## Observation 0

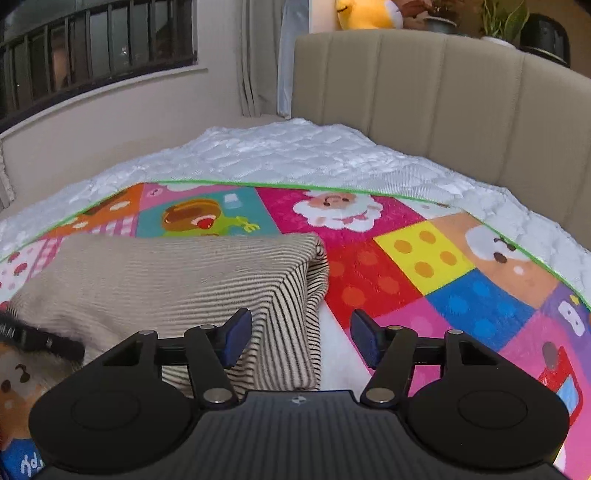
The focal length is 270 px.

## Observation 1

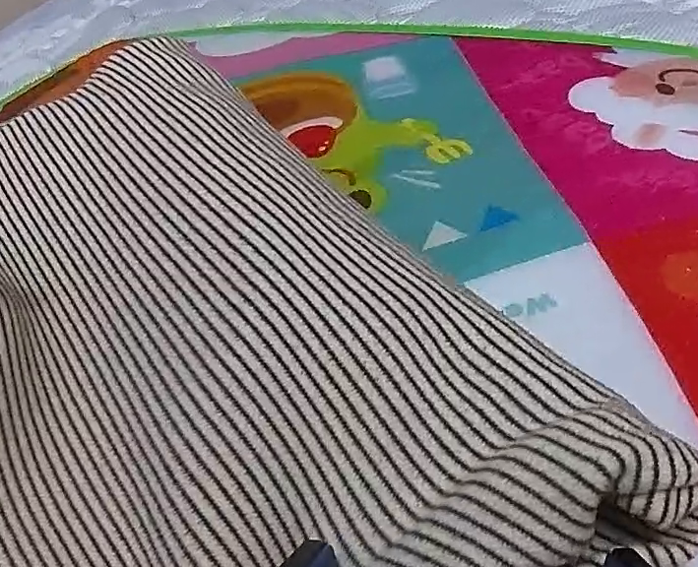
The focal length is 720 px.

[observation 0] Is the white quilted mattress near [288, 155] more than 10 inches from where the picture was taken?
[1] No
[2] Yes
2
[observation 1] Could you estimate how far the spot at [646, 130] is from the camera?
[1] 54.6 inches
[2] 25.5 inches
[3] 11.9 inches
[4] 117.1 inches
3
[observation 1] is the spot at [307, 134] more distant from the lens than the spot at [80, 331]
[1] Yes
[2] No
1
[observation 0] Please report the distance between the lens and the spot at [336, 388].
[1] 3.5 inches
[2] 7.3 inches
2
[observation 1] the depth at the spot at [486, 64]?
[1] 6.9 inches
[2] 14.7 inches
2
